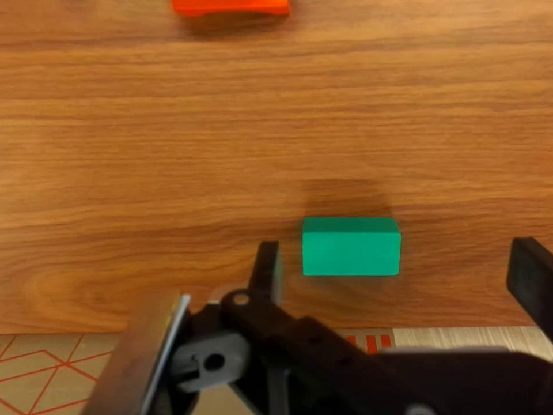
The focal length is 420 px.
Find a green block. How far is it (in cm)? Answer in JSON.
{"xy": [349, 244], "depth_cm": 26.5}
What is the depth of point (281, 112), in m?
0.266
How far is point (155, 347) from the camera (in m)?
0.093
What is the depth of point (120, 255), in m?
0.296
